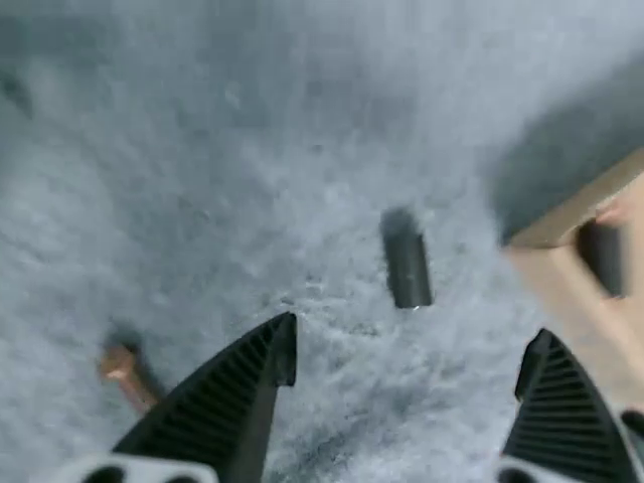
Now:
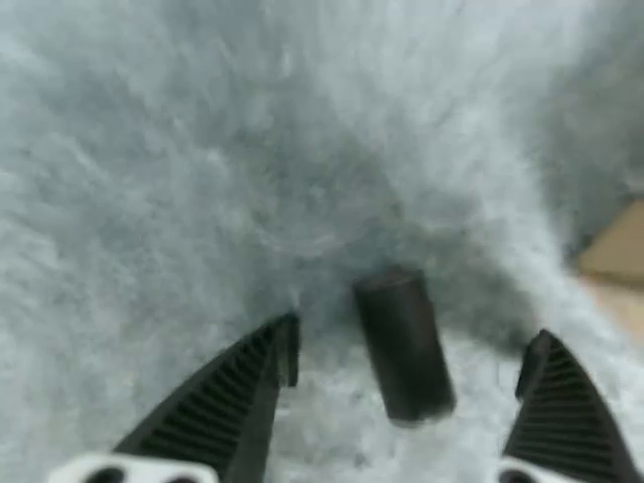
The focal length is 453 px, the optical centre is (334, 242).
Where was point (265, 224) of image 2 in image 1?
[345, 199]
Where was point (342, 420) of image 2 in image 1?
[368, 304]
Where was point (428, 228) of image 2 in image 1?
[425, 214]
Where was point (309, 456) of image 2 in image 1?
[348, 321]
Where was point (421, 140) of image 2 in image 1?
[427, 171]
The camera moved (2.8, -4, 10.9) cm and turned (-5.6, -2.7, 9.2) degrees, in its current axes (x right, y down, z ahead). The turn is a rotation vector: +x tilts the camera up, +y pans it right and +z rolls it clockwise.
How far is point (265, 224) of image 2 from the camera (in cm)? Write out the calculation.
Same point in image 1: (345, 199)
Lens distortion: small
With the camera's turn undone = (345, 199) rotated by (5.6, 2.7, -9.2) degrees = (356, 151)
Parallax in x = 356 - 265 = 91 px
Pixels from centre = 356 - 334 = 22 px
Depth = (focal length * move right - pixels from centre * move ahead) / parallax = (453 * 2.8 - 22 * 10.9) / 91 = (1268.4 - 239.8) / 91 = 1028.6 / 91 = 11.3 cm
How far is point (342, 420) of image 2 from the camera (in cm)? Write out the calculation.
Same point in image 1: (368, 304)
Lens distortion: small
With the camera's turn undone = (368, 304) rotated by (5.6, 2.7, -9.2) degrees = (395, 252)
Parallax in y = 252 - 420 = -168 px
Pixels from centre = 252 - 242 = 10 px
Depth = (focal length * move down - pixels from centre * move ahead) / parallax = (453 * (-4) - 10 * 10.9) / (-168) = (-1812 - 109) / (-168) = -1921 / (-168) = 11.4 cm
